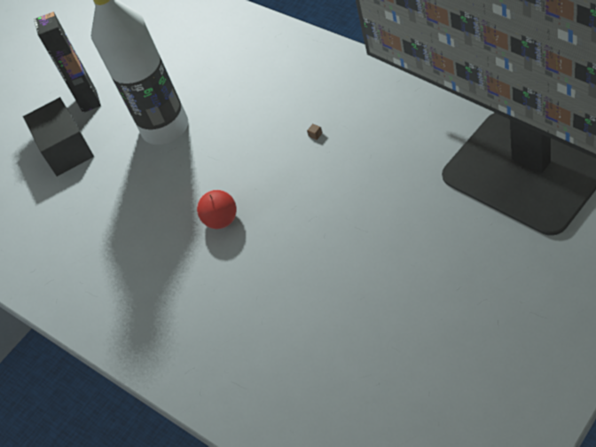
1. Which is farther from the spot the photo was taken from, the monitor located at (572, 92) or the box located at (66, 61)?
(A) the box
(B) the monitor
A
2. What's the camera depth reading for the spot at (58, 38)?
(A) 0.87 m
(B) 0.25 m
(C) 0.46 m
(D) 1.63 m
D
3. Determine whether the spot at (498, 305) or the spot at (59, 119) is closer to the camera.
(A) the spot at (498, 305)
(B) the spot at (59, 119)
A
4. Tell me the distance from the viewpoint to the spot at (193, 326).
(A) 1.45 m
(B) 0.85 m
A
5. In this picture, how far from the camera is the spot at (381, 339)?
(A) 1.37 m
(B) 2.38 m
A
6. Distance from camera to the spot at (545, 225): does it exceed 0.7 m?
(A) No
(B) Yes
B
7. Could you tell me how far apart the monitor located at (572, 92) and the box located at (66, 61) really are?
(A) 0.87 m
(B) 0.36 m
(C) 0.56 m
A
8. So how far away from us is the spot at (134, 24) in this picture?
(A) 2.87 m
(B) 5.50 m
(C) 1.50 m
C
